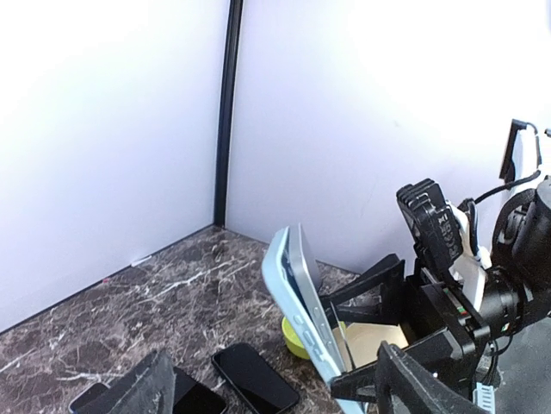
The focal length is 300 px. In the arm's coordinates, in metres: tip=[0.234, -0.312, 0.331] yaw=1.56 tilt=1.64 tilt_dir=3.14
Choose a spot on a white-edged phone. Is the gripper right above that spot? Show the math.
White-edged phone: at (276, 279)
Where the gripper would land: below the image
Gap right in the image ≈ 0.002 m
Gap up in the image ≈ 0.063 m
Image right, in the arm's axes = (cos(yaw), sin(yaw)) = (cos(1.56), sin(1.56)) = (0.011, 1.000)
Image up, in the arm's axes = (-sin(yaw), cos(yaw)) = (-1.000, 0.011)
Move = gap right · image right + gap up · image up = 0.002 · (0.011, 1.000) + 0.063 · (-1.000, 0.011) = (-0.063, 0.003) m
New position = tip + move = (0.234, -0.312) + (-0.063, 0.003) = (0.171, -0.309) m
Length of the move = √((-0.063)² + 0.003²) = 0.063 m
Lined up (within 0.02 m)? 0.063 ≥ 0.02, so no
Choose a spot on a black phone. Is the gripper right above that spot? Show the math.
Black phone: at (261, 387)
Where the gripper would land: below the image
Gap right in the image ≈ 0.015 m
Gap up in the image ≈ 0.208 m
Image right, in the arm's axes = (cos(yaw), sin(yaw)) = (cos(1.56), sin(1.56)) = (0.011, 1.000)
Image up, in the arm's axes = (-sin(yaw), cos(yaw)) = (-1.000, 0.011)
Move = gap right · image right + gap up · image up = 0.015 · (0.011, 1.000) + 0.208 · (-1.000, 0.011) = (-0.208, 0.017) m
New position = tip + move = (0.234, -0.312) + (-0.208, 0.017) = (0.026, -0.295) m
Length of the move = √((-0.208)² + 0.017²) = 0.209 m
Lined up (within 0.02 m)? 0.209 ≥ 0.02, so no
